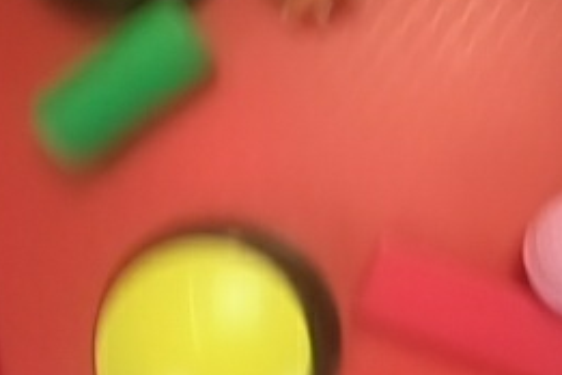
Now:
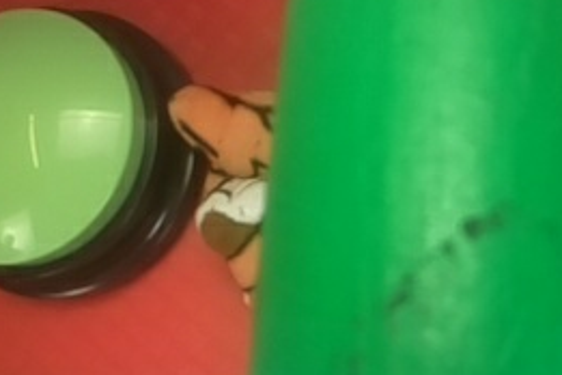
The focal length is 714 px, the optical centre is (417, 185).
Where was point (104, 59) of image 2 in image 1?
out of view
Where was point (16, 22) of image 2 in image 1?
out of view
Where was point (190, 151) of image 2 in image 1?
out of view
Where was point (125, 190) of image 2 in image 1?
out of view
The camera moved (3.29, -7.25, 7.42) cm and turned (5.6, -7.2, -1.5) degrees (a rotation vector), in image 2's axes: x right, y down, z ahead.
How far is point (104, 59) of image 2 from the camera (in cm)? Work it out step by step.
Same point in image 1: out of view, so can't triangulate
Depth by eye ~ 18.5 cm
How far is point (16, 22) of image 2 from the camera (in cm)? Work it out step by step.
Same point in image 1: out of view, so can't triangulate
Depth by eye ~ 18.9 cm
